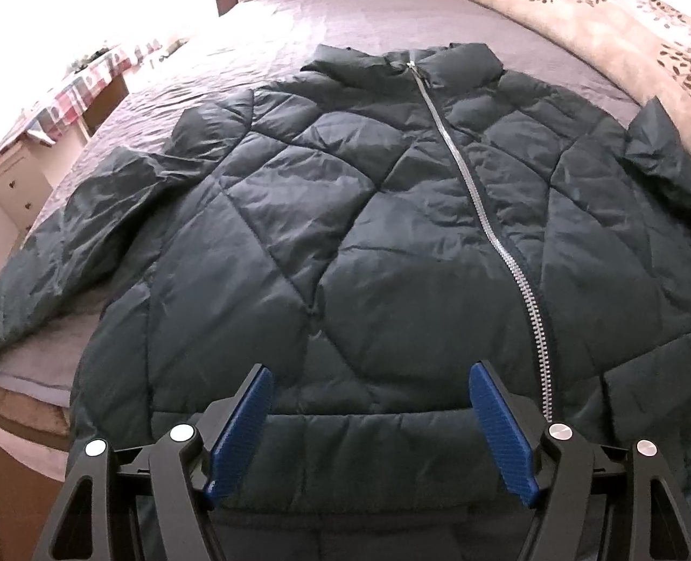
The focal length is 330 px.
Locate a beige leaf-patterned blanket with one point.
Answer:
(644, 32)

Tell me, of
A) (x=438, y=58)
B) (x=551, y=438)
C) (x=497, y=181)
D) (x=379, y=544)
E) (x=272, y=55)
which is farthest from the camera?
(x=272, y=55)

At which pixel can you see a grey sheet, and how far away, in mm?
(353,16), 674 mm

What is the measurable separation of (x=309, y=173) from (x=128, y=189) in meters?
0.145

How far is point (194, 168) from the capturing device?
0.743 feet

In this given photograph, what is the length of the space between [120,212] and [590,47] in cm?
85.5

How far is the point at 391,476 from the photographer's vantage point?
11.8cm

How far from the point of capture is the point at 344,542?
0.113 m

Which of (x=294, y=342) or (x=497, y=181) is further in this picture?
(x=497, y=181)

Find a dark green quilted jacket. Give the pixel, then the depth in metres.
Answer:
[375, 264], 0.161 metres

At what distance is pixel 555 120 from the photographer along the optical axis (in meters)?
0.263

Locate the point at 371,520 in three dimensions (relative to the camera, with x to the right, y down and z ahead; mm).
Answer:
(9, 105, 115)

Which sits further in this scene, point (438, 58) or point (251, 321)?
point (438, 58)

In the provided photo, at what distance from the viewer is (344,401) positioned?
133mm

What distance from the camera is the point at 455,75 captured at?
1.000ft

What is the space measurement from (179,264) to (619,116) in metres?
0.640

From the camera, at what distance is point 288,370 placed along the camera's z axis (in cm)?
14.0

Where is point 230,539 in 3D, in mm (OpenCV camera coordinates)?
(-58, 122, 113)

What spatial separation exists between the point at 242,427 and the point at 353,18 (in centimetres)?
93.2

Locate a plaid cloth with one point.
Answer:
[85, 86]

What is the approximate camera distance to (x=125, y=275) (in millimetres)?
179

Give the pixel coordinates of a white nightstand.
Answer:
(15,183)
